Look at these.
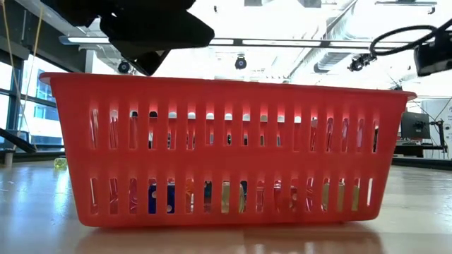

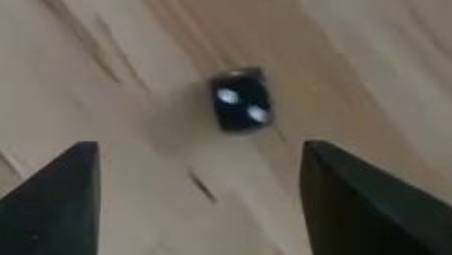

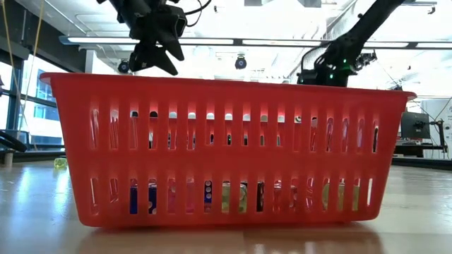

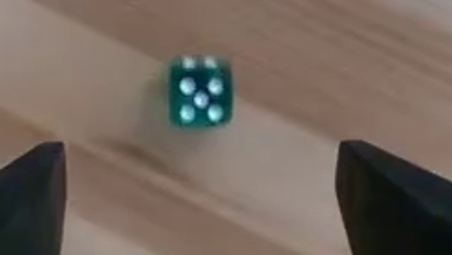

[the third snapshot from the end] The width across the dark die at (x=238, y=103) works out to 1.4 cm.
